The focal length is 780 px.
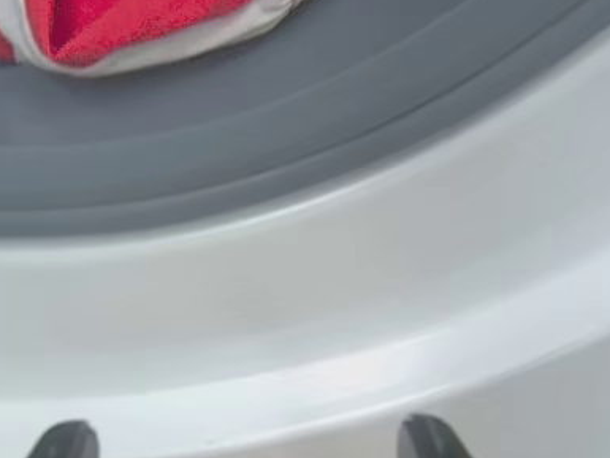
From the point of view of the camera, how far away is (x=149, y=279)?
21.5 cm

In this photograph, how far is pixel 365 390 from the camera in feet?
0.77

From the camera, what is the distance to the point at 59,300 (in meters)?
0.21

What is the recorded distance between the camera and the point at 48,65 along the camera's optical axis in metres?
0.19

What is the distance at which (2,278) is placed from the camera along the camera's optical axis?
0.20 metres

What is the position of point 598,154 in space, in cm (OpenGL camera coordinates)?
(7.4, 1.8, -20.6)

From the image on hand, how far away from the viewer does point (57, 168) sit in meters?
0.18

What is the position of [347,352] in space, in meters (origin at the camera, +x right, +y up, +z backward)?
(0.014, -0.039, -0.237)

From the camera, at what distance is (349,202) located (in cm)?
20.8

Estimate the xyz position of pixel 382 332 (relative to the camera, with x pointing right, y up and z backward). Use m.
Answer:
(0.024, -0.032, -0.235)

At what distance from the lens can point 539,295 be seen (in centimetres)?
22.4

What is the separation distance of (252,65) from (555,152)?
0.262 ft

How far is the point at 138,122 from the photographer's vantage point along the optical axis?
0.601 ft
